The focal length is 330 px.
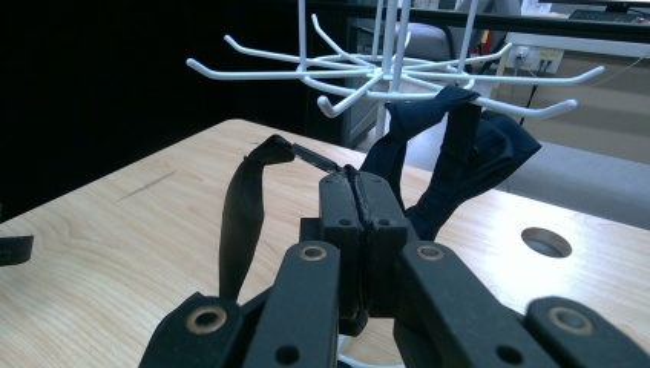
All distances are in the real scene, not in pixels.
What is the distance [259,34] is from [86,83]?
673 mm

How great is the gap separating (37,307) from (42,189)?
3.069ft

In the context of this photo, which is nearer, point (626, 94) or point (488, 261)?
point (488, 261)

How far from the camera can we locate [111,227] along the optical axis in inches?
15.04

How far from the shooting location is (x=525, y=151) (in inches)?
6.10

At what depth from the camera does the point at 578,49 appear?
44.34 inches

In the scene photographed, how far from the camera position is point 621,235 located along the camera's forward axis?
381 mm

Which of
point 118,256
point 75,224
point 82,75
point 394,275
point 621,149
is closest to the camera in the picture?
point 394,275

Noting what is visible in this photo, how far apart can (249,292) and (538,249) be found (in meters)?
0.311

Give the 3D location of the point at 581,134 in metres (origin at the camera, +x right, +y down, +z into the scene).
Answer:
(0.979, -0.188, 1.256)

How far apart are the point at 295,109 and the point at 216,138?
0.957m

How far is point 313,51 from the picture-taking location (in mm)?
1375

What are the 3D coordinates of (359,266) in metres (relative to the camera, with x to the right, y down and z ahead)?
(0.009, 0.021, 0.085)

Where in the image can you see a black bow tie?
(466, 164)

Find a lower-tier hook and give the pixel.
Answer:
[529, 109]

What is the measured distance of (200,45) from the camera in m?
1.317

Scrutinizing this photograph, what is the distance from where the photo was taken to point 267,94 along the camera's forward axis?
1.521 m

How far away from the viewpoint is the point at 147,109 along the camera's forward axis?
47.85 inches

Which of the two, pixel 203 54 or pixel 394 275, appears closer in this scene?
pixel 394 275
